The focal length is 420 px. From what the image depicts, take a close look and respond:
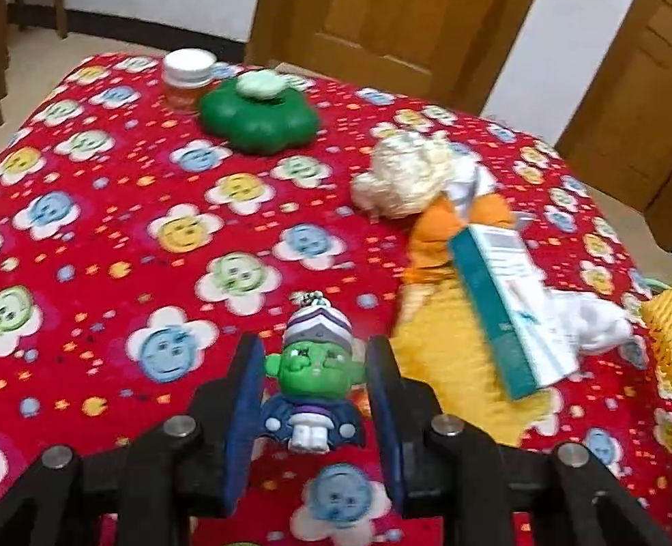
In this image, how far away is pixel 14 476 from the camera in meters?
0.12

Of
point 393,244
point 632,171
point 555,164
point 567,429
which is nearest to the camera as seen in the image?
point 567,429

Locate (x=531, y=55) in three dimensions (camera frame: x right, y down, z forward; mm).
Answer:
(743, -796, 1297)

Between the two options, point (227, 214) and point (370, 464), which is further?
point (227, 214)

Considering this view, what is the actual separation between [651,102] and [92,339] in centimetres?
223.6

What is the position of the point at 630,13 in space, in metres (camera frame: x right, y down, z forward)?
(1.123, -0.935, 1.053)

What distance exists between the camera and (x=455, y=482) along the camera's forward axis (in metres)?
0.07

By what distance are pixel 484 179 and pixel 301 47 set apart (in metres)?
1.67

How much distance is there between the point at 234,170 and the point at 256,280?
0.10 meters

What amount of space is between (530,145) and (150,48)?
67.86 inches

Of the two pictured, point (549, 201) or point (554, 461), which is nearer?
point (554, 461)

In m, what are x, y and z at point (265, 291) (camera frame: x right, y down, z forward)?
(-0.037, 0.010, 0.215)

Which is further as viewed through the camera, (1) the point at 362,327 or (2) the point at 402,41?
(2) the point at 402,41

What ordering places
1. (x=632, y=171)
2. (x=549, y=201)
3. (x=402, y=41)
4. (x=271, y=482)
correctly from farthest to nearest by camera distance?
(x=632, y=171)
(x=402, y=41)
(x=549, y=201)
(x=271, y=482)

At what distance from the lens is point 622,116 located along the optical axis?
1.56 m

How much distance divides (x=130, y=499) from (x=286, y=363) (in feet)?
0.20

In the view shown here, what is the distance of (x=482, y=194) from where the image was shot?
280 mm

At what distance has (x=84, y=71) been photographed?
0.31m

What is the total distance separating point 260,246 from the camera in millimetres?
235

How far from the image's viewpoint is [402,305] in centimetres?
21.7

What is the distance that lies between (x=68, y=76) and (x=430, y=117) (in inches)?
14.56

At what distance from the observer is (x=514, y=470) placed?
0.07 meters

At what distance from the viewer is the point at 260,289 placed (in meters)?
0.21
